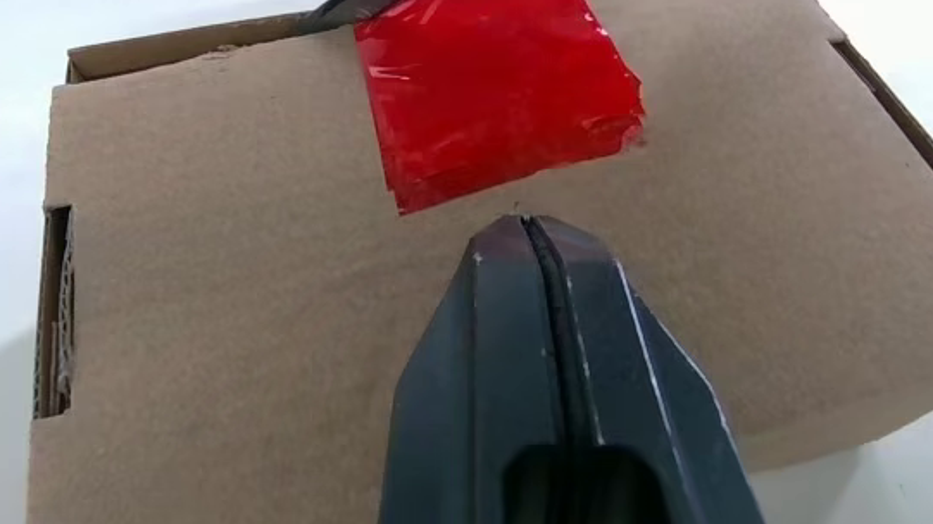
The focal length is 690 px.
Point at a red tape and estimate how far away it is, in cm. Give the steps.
Location: (499, 83)
Edge pixels: (373, 113), (612, 45)
Apparent span = √((612 − 373)² + (113 − 45)²) = 248 px
Physical span ≈ 4.6 cm
Distance = focal length × physical span / apparent span = 690 × 4.6 / 248 = 12.8 cm
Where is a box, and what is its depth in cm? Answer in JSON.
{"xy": [242, 292], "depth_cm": 10.1}
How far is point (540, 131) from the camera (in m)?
0.116
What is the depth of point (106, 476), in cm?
8.6
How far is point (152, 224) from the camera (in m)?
0.107
